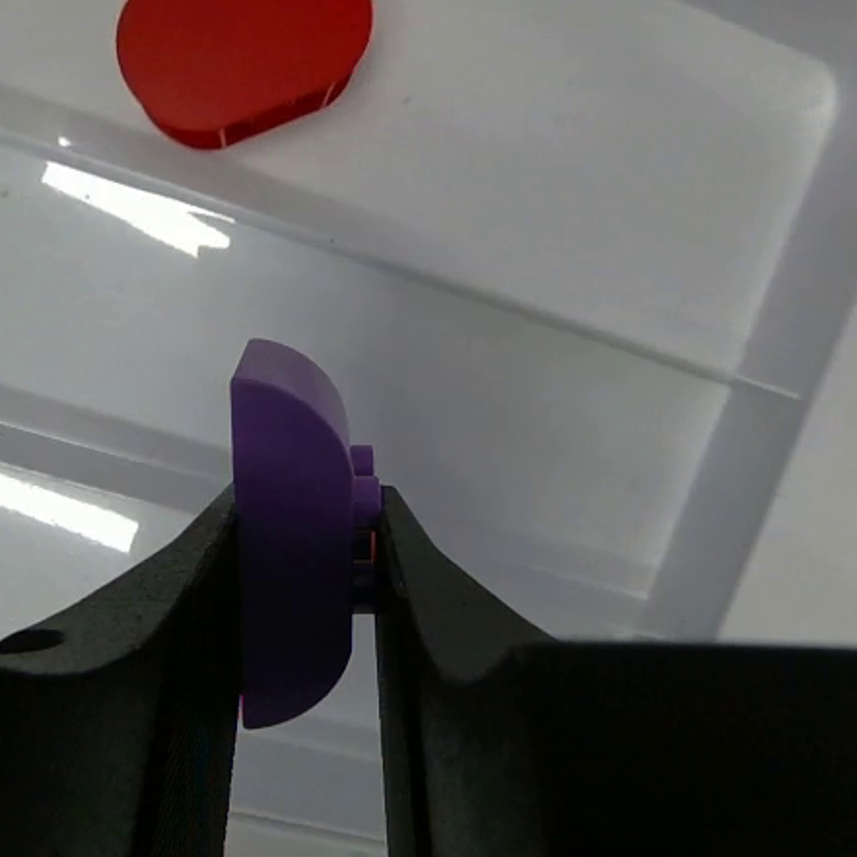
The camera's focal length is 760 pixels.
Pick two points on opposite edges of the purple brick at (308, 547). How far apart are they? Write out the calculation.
Physical size ~ 6.0 cm
Edge pixels: (301, 354), (314, 704)
Size in the image = sqrt((314 - 301)**2 + (704 - 354)**2) = 350 px
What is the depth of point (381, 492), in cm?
13.3
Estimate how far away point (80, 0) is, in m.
0.203
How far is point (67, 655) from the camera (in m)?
0.067
